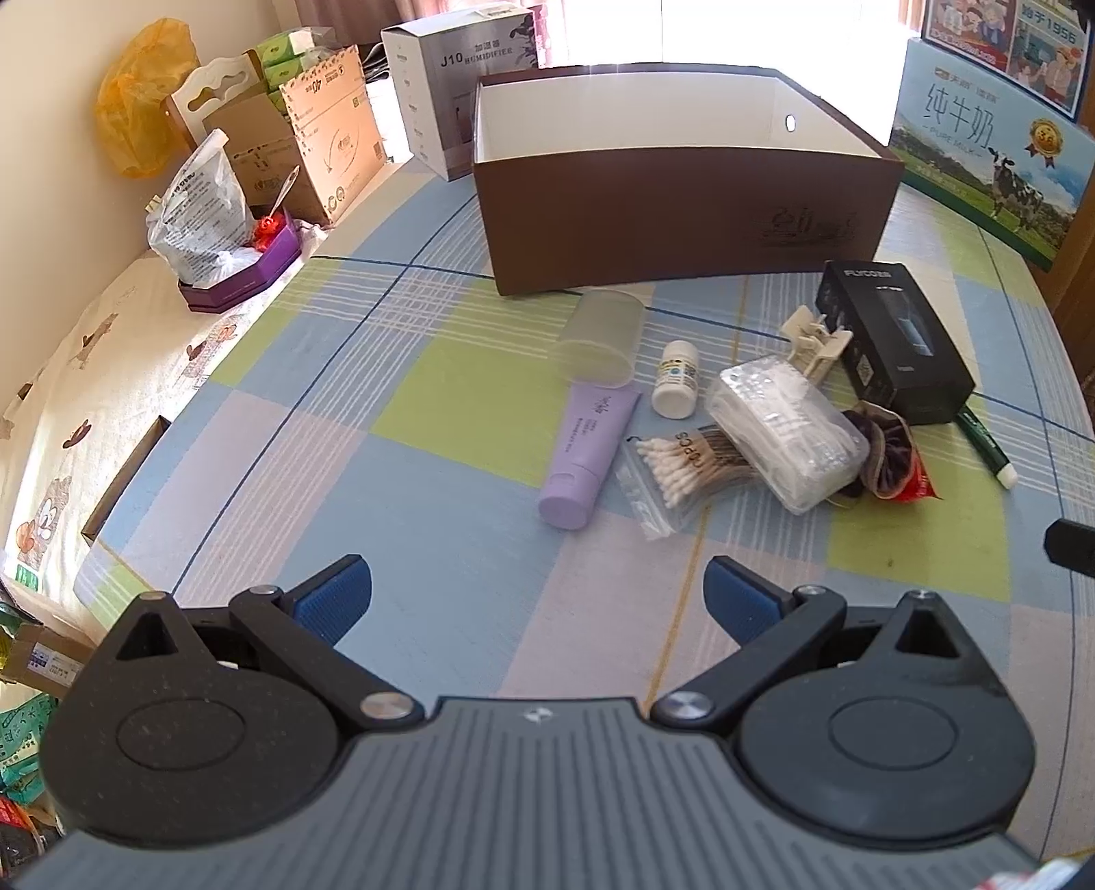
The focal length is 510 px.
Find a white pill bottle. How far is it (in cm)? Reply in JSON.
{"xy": [677, 378], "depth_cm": 30.0}
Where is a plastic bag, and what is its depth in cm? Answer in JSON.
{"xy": [202, 212], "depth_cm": 89.4}
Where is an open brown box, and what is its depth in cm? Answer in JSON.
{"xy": [684, 226], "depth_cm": 34.7}
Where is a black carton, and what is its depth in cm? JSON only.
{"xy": [894, 341], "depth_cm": 27.7}
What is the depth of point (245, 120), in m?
0.880
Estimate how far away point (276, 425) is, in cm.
34.3
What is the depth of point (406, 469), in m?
0.311
